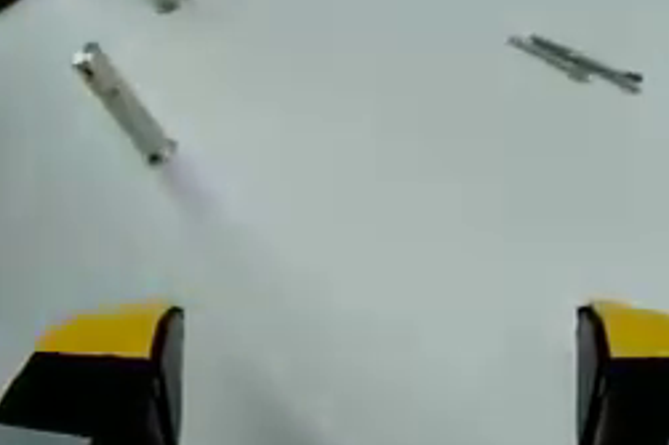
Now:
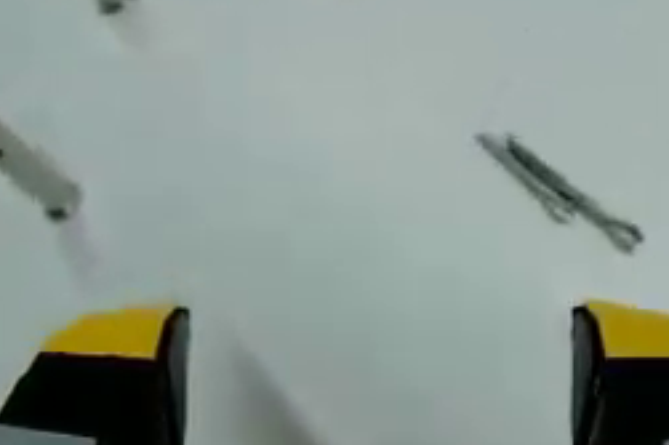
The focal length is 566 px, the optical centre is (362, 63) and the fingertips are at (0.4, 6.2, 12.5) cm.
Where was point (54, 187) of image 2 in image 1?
[152, 133]
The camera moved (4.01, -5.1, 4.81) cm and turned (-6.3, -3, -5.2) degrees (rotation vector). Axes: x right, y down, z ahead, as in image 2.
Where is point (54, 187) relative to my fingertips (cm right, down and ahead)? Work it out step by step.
Match in image 1: (152, 133)
Lens distortion: too large to triangulate
Depth ≈ 19.1 cm
Right of the camera ≈ -11.8 cm
Down from the camera ≈ 4.8 cm
From the fingertips = (right, down, depth) - fingertips = (-11.8, 4.8, 19.1) - (0.4, 6.2, 12.5) = (-12.2, -1.4, 6.6) cm
Would closing now pinch that exact spot? no
